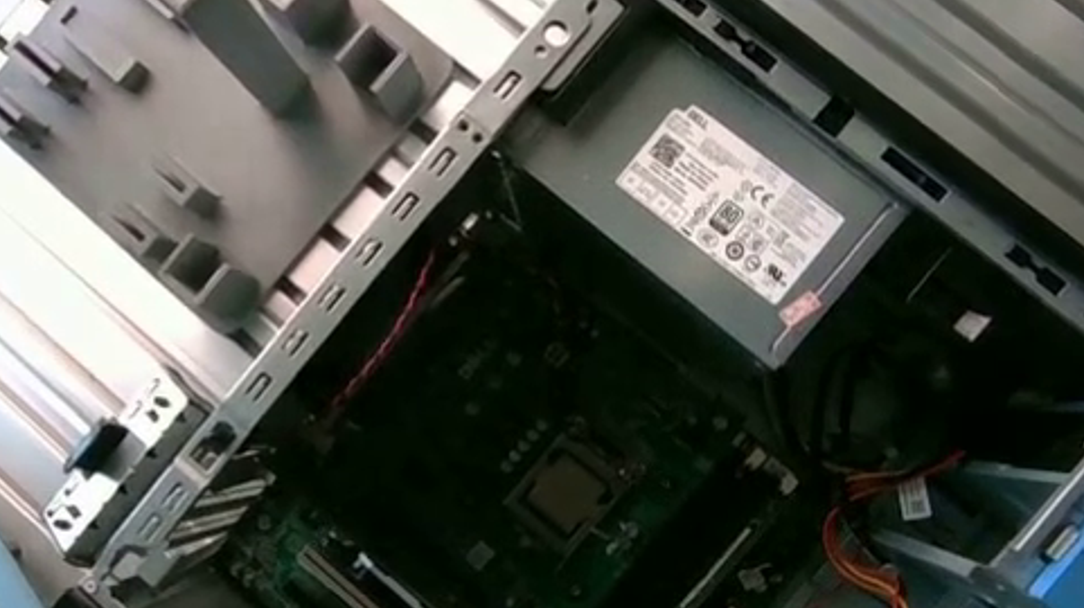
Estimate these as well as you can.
The white label @ (697, 174) has a width of 0.041 meters.
The true length of the white label @ (697, 174), not its pixel size, is 0.077 meters.
